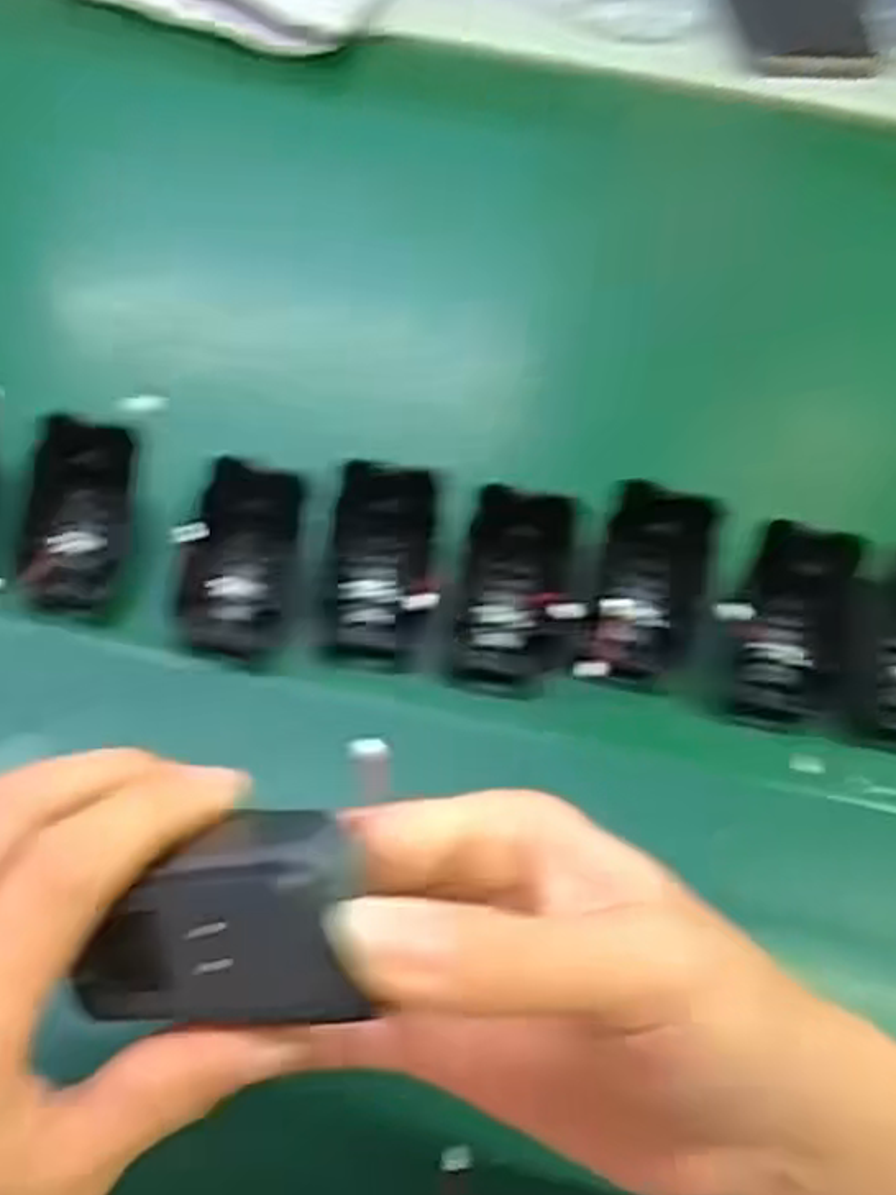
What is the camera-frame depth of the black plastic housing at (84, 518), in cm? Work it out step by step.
Edge pixels: (99, 422), (62, 617)
Physical size across the line of sight ~ 8.0 cm
Size in pixels = sqrt((99 - 62)**2 + (617 - 422)**2) = 198 px
Focal length ~ 1130 px
Distance = focal length * physical size / size in pixels = 1130 * 8.0 / 198 = 45.7 cm
